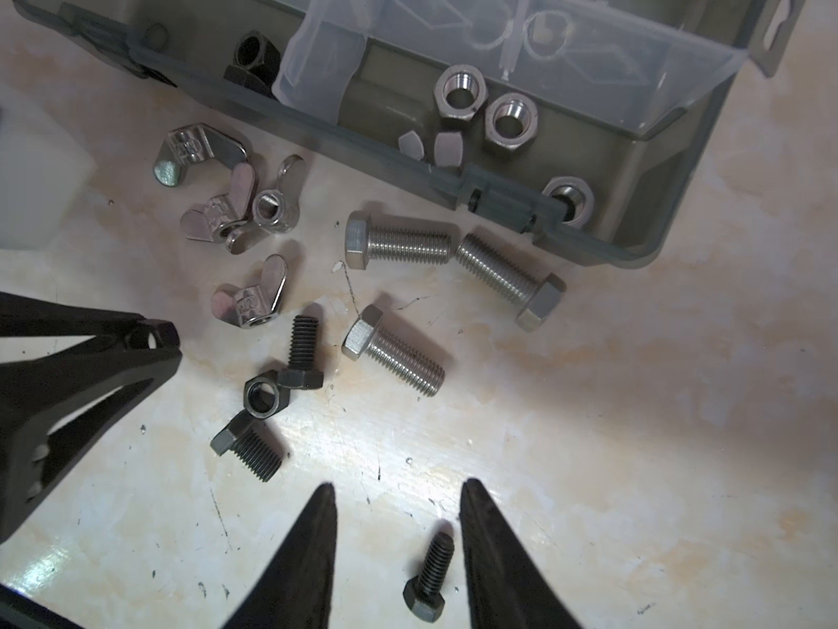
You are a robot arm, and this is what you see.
Q1. gripper-frame offset to the stored black nut at (252,51)? Answer in cm.
A1. left by 8.1cm, up by 11.7cm, forward by 16.1cm

Q2. How far does the hand have to reach forward to get level with the lone black bolt at (430,577)? Answer in cm.
A2. 3.5cm

Q3. How far forward until the jaws are level with the loose hex nut at (263,396)? Answer in cm.
A3. 8.8cm

Q4. Give the two-axis move, ignoring depth, that centers the gripper on the lone black bolt at (430,577). Answer in cm.
A4. right by 1.3cm, down by 9.7cm

